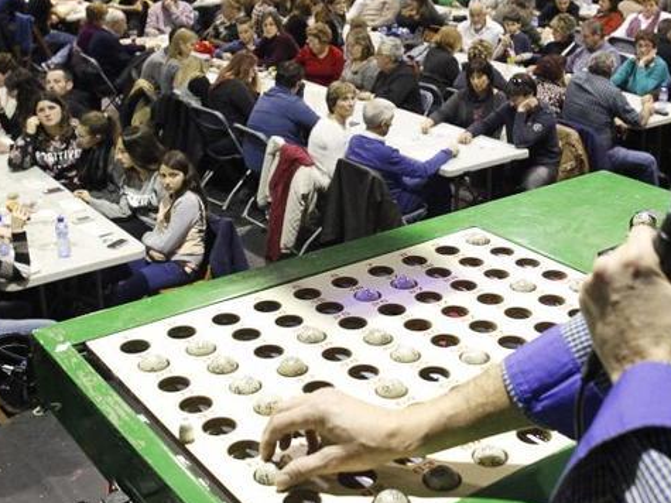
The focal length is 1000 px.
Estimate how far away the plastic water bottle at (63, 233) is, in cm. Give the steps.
Edge pixels: (60, 214), (64, 258)
Actual size ≈ 20.5 cm
Apparent size = √((64 - 60)² + (258 - 214)²) = 44 px
Depth = focal length · actual size / apparent size = 1000 · 20.5 / 44 = 465.9 cm
